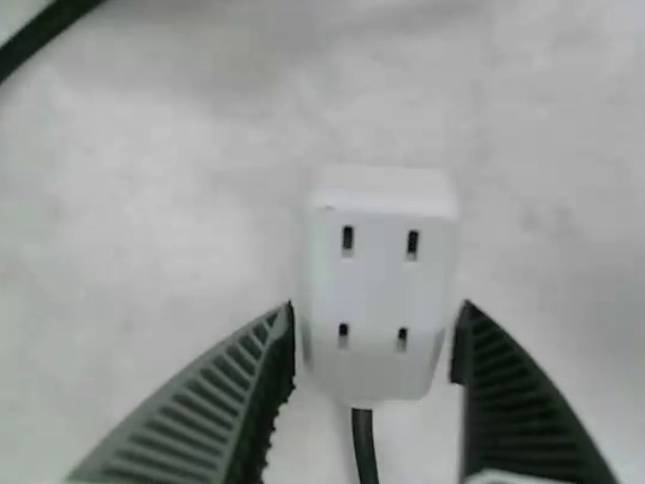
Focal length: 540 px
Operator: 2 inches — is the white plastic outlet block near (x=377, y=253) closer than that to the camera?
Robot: No
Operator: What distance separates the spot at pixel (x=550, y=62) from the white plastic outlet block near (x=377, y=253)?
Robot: Roughly 2.1 inches
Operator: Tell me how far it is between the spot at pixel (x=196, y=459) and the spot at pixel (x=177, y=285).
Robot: Roughly 2.2 inches
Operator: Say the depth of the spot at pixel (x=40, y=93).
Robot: Roughly 4.6 inches
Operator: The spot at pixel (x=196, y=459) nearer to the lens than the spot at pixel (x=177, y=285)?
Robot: Yes
